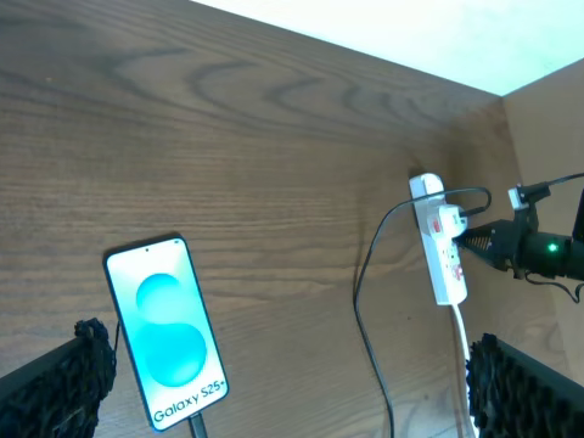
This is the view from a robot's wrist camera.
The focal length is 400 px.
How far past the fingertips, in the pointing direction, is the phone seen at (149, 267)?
0.226 m

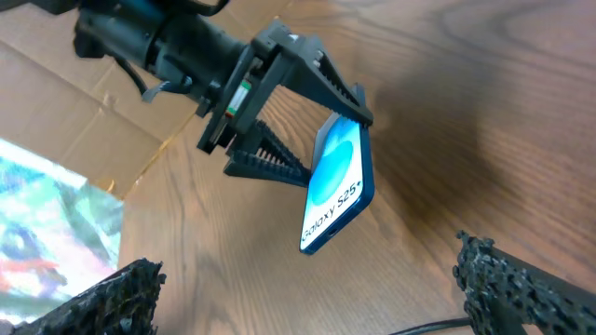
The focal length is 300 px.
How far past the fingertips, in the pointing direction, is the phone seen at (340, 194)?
0.097 m

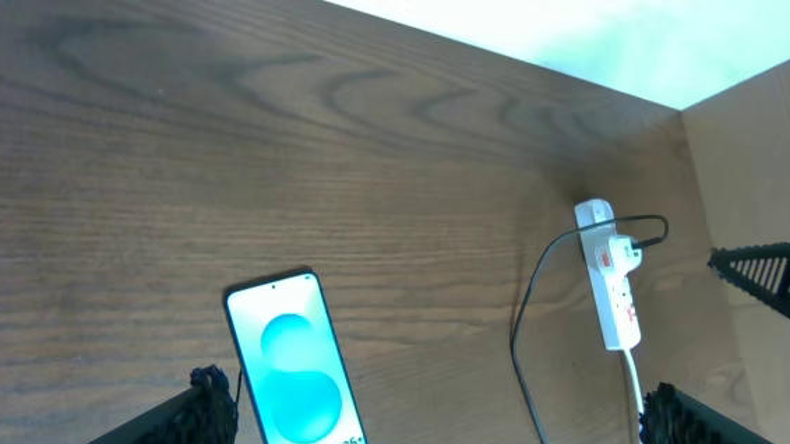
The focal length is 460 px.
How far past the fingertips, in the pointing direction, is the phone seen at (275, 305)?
0.227 m

